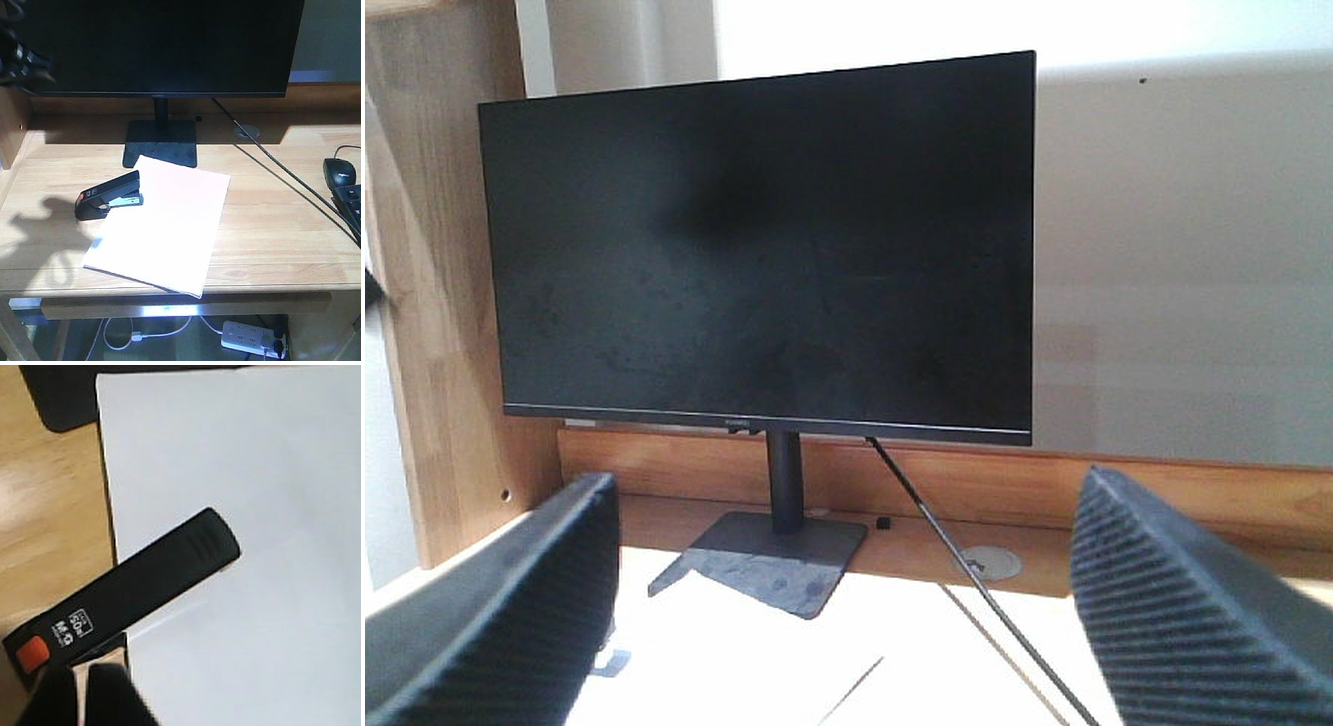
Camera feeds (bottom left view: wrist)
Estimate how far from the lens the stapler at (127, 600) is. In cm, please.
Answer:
38.1 cm.
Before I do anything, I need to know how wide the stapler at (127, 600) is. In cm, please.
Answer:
3.2 cm.
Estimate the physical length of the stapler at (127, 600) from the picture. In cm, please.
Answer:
14.6 cm.
